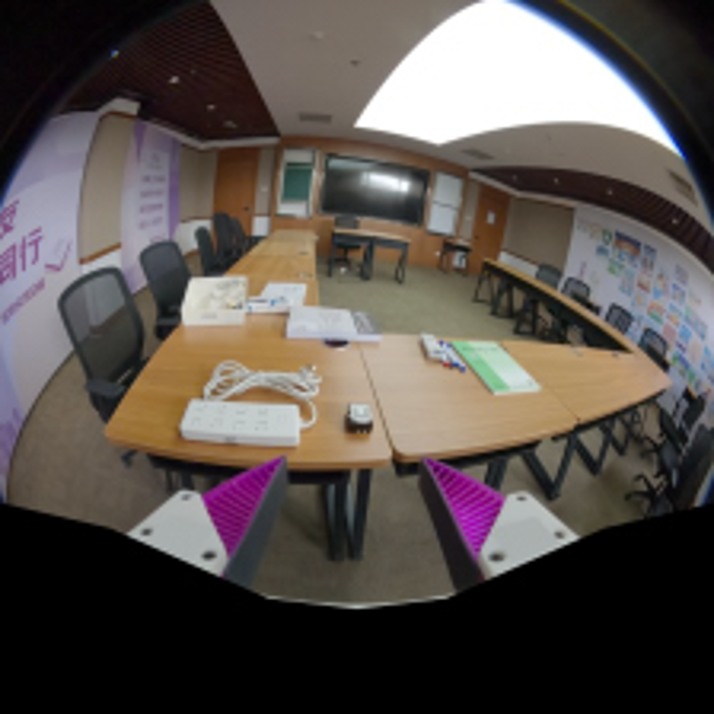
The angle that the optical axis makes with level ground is 30 degrees.
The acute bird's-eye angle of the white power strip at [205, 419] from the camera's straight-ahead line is 77 degrees.
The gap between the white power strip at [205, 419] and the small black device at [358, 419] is 3.5 in.
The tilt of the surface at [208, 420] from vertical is 90 degrees.
